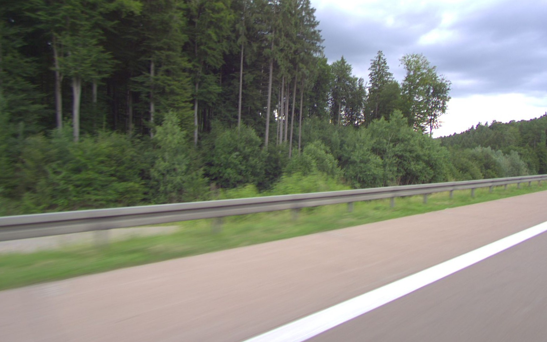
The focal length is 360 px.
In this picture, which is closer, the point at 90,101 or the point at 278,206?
the point at 278,206

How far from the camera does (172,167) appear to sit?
37.1 meters

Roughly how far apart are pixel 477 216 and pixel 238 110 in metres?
51.4

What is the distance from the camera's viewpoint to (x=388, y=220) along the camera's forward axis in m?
8.92

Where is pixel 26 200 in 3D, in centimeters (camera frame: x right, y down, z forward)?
(-1831, 210, 2701)

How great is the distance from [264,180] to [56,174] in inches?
1036

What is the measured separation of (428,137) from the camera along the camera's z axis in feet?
216

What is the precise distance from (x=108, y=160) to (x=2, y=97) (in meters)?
10.0

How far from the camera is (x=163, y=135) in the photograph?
120 ft

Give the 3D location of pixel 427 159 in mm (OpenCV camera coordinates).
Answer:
(28590, -1991, 65999)

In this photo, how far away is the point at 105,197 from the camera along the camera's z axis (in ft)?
98.4

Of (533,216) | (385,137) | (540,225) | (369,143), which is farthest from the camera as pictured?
(385,137)

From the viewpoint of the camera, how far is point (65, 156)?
30.3 m

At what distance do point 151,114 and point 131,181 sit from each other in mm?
11630

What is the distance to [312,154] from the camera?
46870 millimetres

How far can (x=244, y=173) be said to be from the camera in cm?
4508

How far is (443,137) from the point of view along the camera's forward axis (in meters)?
69.7

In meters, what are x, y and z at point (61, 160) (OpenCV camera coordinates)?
(-18.02, -0.85, 30.88)

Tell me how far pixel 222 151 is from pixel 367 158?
22921 millimetres

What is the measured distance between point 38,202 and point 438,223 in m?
29.8

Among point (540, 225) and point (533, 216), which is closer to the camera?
point (540, 225)

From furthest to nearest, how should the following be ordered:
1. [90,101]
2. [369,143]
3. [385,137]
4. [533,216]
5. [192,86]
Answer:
[385,137] → [369,143] → [192,86] → [90,101] → [533,216]
